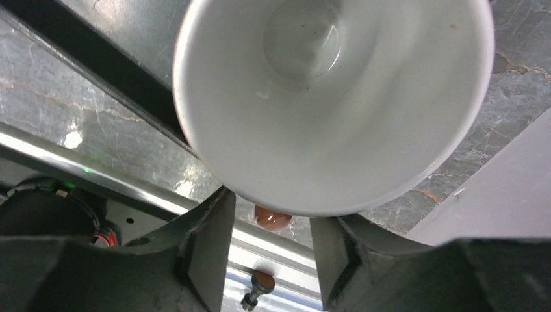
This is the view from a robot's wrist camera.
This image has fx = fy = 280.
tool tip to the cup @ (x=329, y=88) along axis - 1.7 in.
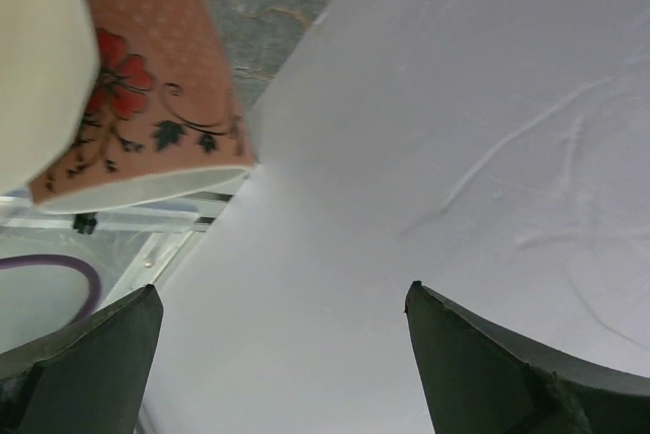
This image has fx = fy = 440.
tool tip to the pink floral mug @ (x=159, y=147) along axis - 0.9 in.
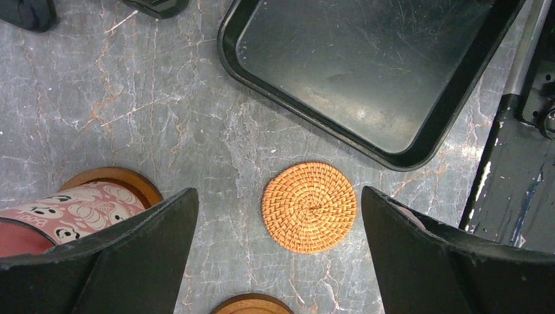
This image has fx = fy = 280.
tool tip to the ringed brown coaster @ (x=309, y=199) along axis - 2.9 in.
